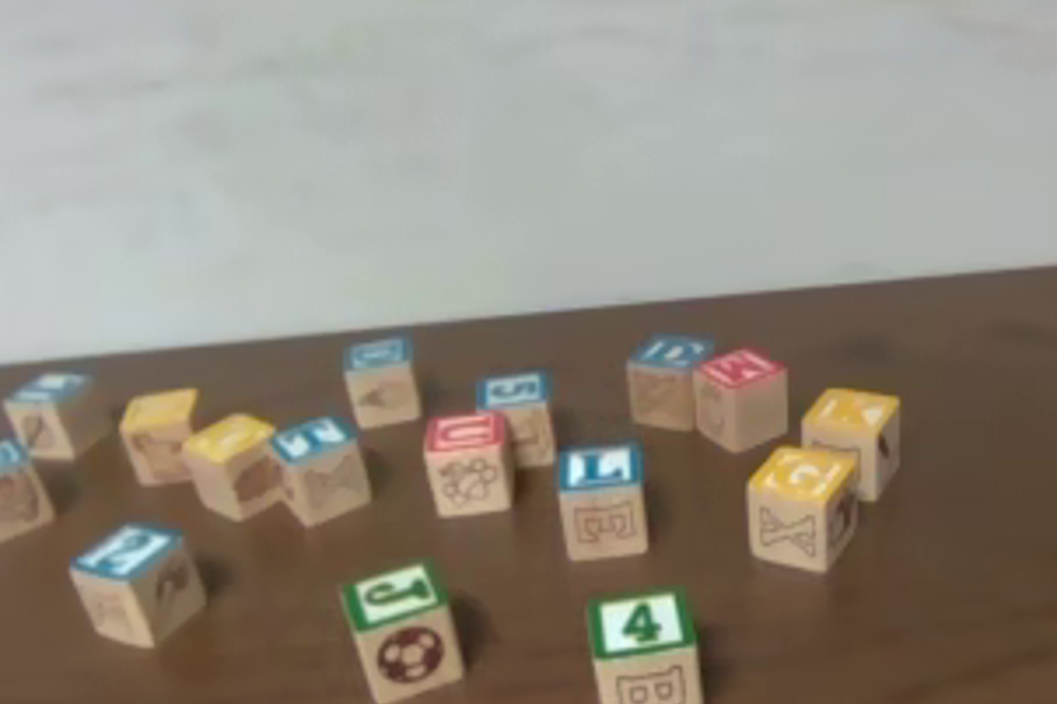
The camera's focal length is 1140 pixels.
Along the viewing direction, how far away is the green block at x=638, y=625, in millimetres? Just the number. 333
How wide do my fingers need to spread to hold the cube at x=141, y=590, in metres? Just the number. 0.039
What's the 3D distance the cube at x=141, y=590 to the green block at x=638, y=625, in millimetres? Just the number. 181
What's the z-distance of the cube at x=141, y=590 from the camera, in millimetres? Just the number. 391
